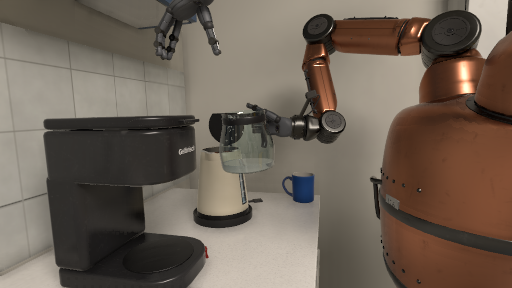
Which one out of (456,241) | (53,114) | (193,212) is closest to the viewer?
(456,241)

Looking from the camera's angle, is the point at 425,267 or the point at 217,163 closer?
the point at 425,267

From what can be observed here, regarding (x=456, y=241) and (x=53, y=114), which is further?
(x=53, y=114)

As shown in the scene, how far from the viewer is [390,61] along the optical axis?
1054 millimetres

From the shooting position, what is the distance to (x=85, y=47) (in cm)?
74.0

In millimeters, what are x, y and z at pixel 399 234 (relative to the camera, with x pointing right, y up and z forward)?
(252, -159, 477)

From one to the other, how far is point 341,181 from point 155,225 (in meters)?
0.752

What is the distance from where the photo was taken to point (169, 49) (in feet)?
1.654

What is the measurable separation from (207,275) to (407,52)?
70.5 cm

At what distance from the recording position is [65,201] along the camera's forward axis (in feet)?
1.575

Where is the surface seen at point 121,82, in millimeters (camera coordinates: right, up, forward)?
(-431, 197, 872)

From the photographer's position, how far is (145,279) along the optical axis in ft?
1.540

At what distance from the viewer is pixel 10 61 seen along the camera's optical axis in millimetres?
564

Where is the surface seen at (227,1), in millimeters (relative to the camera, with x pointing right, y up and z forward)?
(-124, 618, 1180)

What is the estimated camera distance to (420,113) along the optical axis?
0.455 m

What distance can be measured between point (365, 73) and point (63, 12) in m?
1.002

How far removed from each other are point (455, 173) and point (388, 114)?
74.8 cm

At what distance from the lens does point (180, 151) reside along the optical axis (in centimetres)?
48.6

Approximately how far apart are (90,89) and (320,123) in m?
0.635

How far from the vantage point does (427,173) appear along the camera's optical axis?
0.420 m

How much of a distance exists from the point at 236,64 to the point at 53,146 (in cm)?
85.5

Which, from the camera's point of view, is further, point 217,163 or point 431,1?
point 431,1

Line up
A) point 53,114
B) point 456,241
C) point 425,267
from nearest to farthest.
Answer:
point 456,241 → point 425,267 → point 53,114
